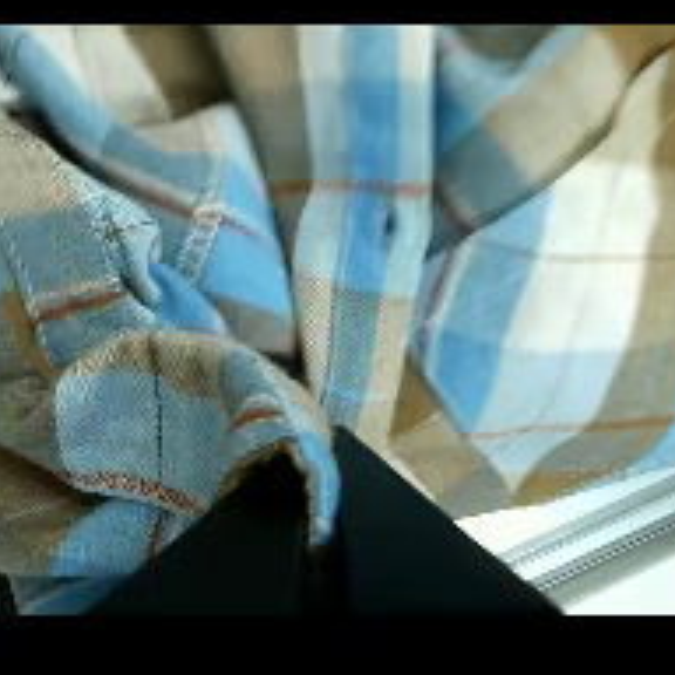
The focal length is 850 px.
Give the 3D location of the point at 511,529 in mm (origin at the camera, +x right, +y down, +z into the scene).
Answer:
(69, 76, 338)

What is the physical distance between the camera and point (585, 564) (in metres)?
0.351

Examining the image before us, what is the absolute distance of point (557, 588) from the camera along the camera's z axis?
0.350 m

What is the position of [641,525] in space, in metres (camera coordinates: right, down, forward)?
(0.127, 0.079, 0.360)

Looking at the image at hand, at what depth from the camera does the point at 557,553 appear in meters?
0.346

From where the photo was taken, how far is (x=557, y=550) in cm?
34.6

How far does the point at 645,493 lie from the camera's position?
36.1 cm

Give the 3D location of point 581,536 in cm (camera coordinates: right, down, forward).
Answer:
(10.0, 8.1, 34.9)

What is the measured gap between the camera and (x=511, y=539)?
1.109 feet

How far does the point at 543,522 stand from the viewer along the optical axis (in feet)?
1.123

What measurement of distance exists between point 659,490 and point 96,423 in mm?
298

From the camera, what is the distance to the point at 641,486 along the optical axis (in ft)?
1.180

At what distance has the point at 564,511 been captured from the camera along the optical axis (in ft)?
1.134
